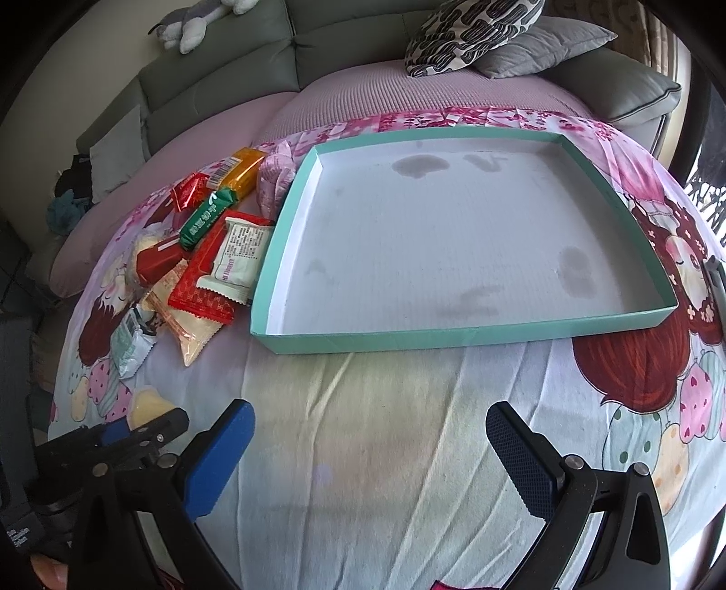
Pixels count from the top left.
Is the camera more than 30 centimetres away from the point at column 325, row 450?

nope

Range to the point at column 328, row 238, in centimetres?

approximately 22.1 centimetres

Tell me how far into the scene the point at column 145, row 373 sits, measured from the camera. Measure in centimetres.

approximately 20.3 centimetres

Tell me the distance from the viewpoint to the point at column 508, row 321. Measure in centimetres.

approximately 15.6 centimetres

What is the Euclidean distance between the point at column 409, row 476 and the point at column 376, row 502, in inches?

approximately 0.9 inches

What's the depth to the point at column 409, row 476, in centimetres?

approximately 12.9 centimetres

